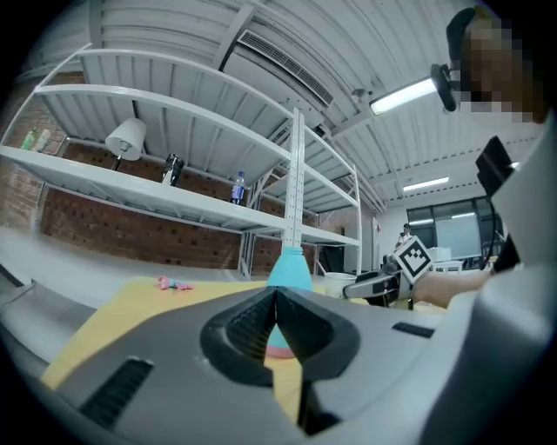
Question: Can you tell me whether the container near (x=287, y=268) or point (x=208, y=176) is closer to the camera?
Answer: the container near (x=287, y=268)

Question: So how far away from us is point (x=359, y=179) in this picture, in metres? A rough figure will do.
Answer: about 2.59 m

Question: Which sits in front relative to the camera, point (x=177, y=123) or point (x=215, y=272)?
Answer: point (x=177, y=123)

Question: Camera-to-point (x=398, y=198) range, in metres? A rough figure will do.
Answer: about 3.56 m

Question: camera to point (x=218, y=107) distance pls
Answer in metres. A rough figure will do.
Answer: about 0.77 m

